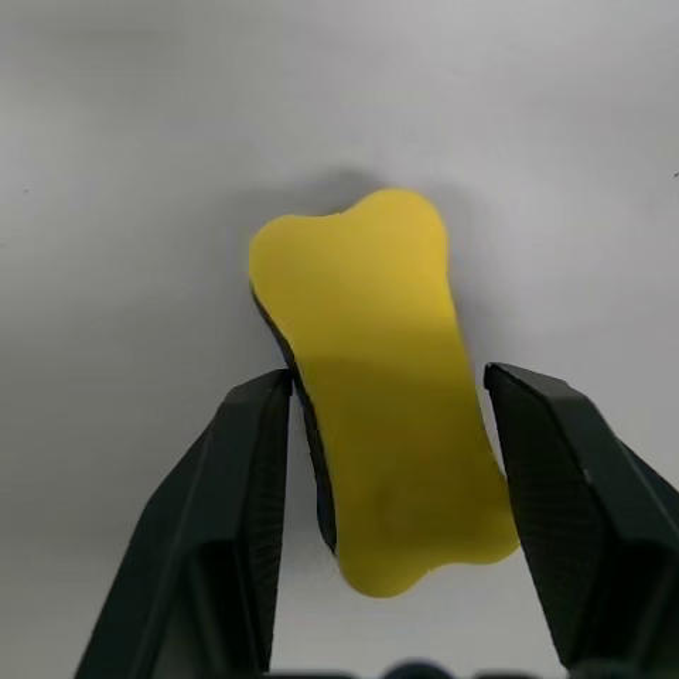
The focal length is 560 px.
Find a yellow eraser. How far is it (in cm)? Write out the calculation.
Location: (350, 286)
Edges: (336, 214), (430, 569)
Span in pixels = sqrt((430 - 336)**2 + (569 - 214)**2) = 367 px
Real span ~ 6.4 cm
Distance from the camera = focal length * real span / span in pixels = 560 * 6.4 / 367 = 9.8 cm
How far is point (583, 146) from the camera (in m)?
0.13
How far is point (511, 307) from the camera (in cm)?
13.0
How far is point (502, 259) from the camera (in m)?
0.13
